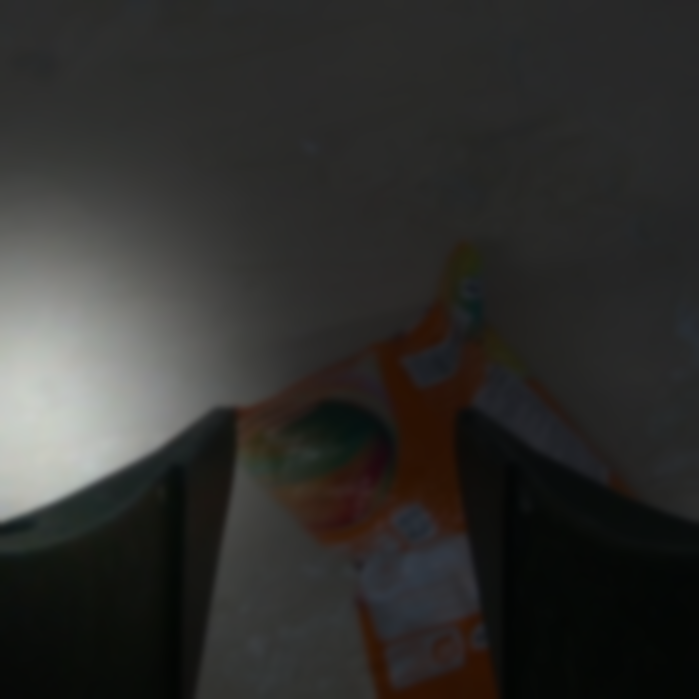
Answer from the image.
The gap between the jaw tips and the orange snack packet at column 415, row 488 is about 6.5 centimeters.
